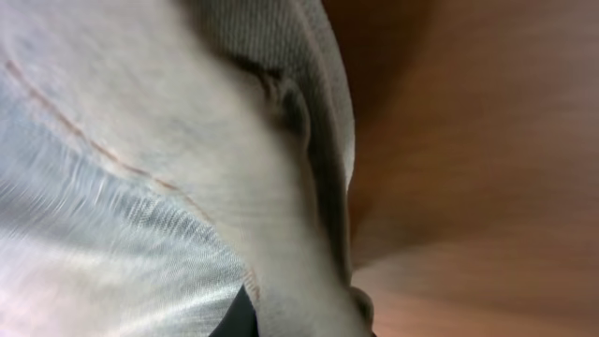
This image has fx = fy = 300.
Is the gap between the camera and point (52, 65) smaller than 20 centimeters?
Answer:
yep
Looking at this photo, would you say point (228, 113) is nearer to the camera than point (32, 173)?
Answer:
yep
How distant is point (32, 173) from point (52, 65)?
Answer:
Estimated: 4.7 centimeters.
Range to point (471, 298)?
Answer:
Its depth is about 8.3 centimeters.
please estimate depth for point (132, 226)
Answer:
Maybe 11.7 centimeters.
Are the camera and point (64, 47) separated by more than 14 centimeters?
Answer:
nope
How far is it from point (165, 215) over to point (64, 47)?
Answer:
Approximately 6.6 centimeters.
